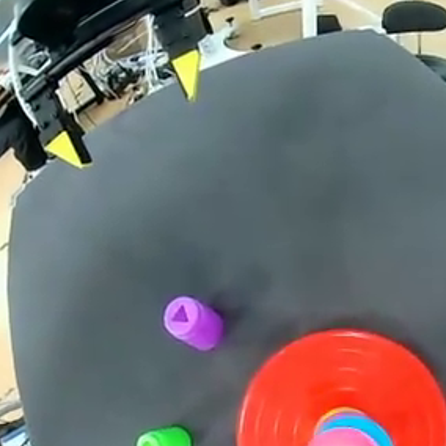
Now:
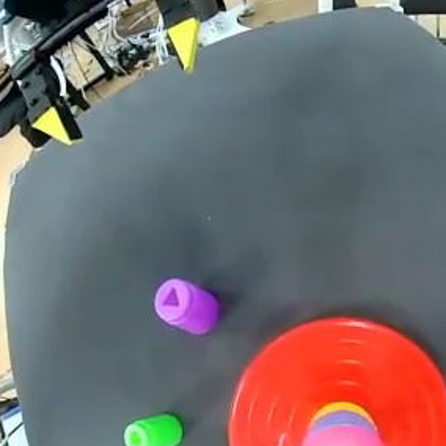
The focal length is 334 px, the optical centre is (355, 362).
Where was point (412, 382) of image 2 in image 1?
[408, 387]
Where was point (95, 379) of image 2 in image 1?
[101, 394]
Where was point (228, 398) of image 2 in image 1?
[234, 409]
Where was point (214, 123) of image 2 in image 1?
[212, 146]
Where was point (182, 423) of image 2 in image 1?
[191, 434]
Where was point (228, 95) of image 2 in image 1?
[224, 118]
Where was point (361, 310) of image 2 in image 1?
[359, 321]
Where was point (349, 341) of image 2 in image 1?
[348, 351]
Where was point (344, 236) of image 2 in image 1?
[340, 253]
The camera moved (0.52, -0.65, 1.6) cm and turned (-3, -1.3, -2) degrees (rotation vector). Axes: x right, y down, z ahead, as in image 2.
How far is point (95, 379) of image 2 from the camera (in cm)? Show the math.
Same point in image 1: (101, 394)
Lens distortion: too large to triangulate
Depth by eye ≈ 24.6 cm
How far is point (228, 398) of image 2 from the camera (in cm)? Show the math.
Same point in image 1: (234, 409)
Lens distortion: too large to triangulate
Depth by eye ≈ 25.0 cm
